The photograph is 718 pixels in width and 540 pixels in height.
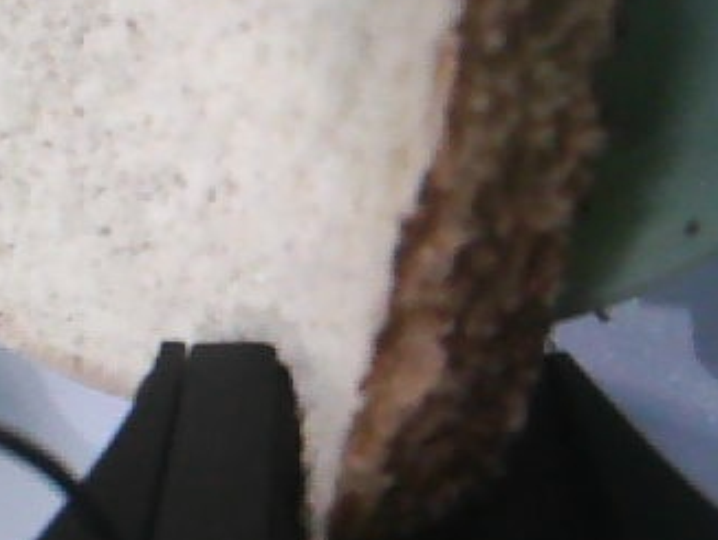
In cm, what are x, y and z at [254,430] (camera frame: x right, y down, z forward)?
(-0.9, 1.4, 9.4)

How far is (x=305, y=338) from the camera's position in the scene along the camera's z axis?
0.10 metres

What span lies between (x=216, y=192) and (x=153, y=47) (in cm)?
1.6

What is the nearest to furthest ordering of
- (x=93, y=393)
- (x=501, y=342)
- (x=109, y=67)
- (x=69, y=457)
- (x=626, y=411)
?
(x=501, y=342) < (x=109, y=67) < (x=626, y=411) < (x=93, y=393) < (x=69, y=457)

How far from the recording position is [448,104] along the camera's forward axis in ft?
0.24

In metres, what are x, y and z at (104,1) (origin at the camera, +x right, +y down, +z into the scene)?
(-0.026, -0.028, 0.110)

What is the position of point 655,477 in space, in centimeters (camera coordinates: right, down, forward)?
(2.3, 1.6, 8.6)

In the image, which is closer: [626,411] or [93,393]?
[626,411]

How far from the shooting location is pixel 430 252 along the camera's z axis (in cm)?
7.7

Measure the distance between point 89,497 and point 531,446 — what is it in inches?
1.47

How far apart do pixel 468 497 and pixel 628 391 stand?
51 mm

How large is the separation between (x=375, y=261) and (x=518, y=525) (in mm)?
24

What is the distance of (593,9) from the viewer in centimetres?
7.3

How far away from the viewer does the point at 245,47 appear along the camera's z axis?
9.8 cm

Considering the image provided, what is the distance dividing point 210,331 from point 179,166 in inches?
0.70

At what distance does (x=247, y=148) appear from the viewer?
0.338 feet

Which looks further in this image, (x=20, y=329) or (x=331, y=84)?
(x=20, y=329)

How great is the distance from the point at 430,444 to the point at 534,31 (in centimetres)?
3.3

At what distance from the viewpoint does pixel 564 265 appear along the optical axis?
0.08 metres

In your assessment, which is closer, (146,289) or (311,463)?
(311,463)

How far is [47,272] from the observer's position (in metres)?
0.14

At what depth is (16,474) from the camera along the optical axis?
0.29 m

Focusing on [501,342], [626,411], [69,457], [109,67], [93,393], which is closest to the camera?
[501,342]
